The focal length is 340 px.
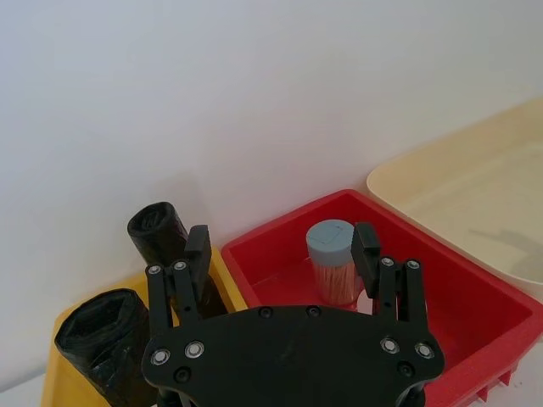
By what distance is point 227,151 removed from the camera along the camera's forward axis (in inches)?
14.04

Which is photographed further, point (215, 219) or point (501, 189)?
point (501, 189)

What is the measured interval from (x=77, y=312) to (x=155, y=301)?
0.097m

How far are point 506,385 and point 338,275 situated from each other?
158 millimetres

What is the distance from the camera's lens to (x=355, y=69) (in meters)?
0.385

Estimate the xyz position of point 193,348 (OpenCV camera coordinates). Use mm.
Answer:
(-24, 45, 105)

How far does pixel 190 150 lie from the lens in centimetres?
33.9

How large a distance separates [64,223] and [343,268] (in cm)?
26.9

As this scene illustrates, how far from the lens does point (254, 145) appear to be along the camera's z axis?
36.8cm

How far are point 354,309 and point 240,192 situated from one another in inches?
7.05

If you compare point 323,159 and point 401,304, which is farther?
point 323,159

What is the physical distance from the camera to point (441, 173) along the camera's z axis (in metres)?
0.500

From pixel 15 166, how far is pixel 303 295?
0.308 meters

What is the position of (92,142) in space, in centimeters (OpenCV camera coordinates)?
(-15.8, -5.6, 29.6)

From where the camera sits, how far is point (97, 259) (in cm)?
34.1

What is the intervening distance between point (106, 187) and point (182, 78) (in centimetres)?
12.6

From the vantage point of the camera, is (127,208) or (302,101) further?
(302,101)

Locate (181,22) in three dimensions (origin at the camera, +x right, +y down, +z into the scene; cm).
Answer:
(-7.8, -16.1, 29.2)

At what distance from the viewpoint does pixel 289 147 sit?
15.27 inches

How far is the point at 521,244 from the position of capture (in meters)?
0.396

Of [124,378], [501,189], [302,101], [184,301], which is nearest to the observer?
[184,301]

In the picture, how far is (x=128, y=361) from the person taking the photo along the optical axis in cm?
18.9

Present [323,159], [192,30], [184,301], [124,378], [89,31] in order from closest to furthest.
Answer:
[184,301] → [124,378] → [89,31] → [192,30] → [323,159]
